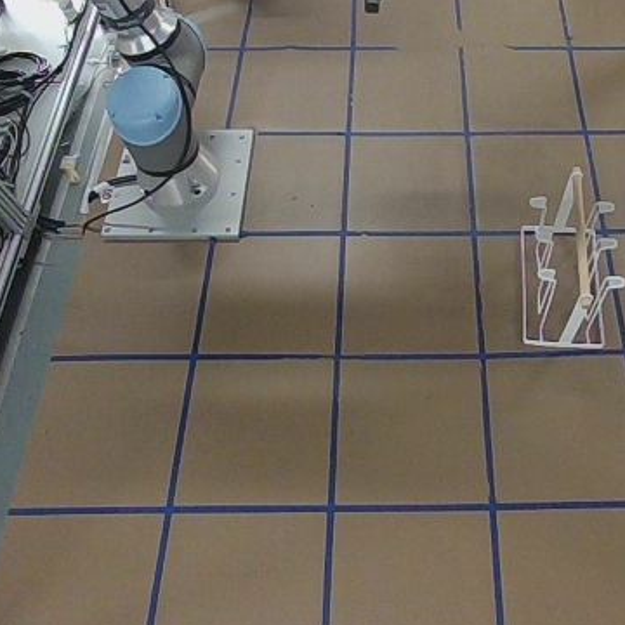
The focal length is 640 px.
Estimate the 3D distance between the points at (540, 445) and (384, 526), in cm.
26.6
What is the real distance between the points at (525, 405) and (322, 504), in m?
0.348
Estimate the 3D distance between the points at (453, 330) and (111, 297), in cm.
59.7
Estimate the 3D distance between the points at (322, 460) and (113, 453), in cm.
32.0
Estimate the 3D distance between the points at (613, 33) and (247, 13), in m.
0.835
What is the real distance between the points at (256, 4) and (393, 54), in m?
0.366
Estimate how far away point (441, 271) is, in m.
1.140
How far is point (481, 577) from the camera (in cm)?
89.8
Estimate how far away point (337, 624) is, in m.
0.871
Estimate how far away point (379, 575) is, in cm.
90.2
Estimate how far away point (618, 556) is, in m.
0.910
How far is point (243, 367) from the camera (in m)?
1.055
